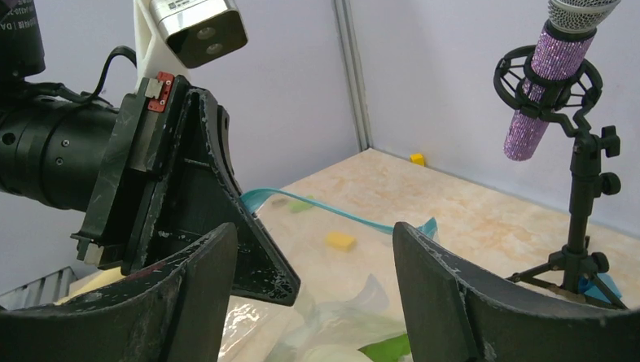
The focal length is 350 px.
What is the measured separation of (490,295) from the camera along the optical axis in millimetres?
74

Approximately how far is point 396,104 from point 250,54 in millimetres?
343

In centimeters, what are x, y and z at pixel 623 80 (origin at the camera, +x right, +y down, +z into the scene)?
(37.7, -12.6, 42.7)

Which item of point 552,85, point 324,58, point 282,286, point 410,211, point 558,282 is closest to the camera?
point 282,286

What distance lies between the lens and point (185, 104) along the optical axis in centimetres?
17.7

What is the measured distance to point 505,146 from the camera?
44.5 cm

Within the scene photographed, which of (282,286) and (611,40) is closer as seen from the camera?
(282,286)

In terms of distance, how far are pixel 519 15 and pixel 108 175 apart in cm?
56.4

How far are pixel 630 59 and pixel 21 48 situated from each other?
22.67 inches

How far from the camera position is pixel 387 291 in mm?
464

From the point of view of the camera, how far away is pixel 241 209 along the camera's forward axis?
185 mm

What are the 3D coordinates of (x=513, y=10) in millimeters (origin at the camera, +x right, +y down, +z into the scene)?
(281, -249, 503)

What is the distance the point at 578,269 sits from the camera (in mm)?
359

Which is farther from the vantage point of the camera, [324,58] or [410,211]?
[324,58]

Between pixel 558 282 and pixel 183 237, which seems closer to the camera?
pixel 183 237

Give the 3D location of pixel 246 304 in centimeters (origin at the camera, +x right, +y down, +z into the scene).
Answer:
(-10.5, 17.6, 50.0)

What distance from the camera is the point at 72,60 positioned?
610mm

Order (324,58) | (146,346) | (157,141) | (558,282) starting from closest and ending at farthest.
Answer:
(146,346) → (157,141) → (558,282) → (324,58)

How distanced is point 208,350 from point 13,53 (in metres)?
0.164

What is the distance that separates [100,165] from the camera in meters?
0.160

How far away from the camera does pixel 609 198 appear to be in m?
0.498

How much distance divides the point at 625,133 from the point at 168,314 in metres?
0.577
